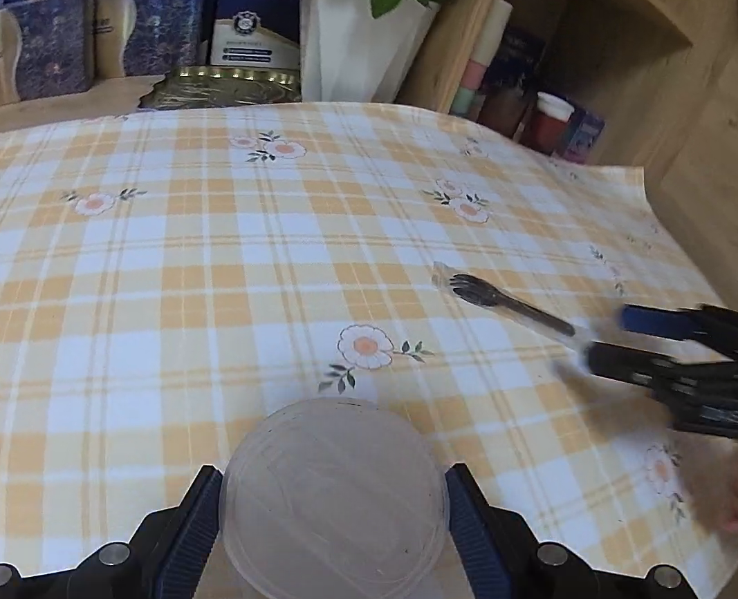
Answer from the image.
**Question:** camera to the spot at 629,236 longer than camera to the spot at 143,364? (Y/N)
**Answer:** Y

**Question:** Relative to the camera, is the spot at 546,99 farther off than the spot at 111,36? (Y/N)
**Answer:** Y

**Question:** Depth to the spot at 447,402, please. Give it in millimeters.
**Answer:** 220

**Question:** Is the spot at 515,481 further back in the scene than the spot at 192,249? (Y/N)
**Answer:** N

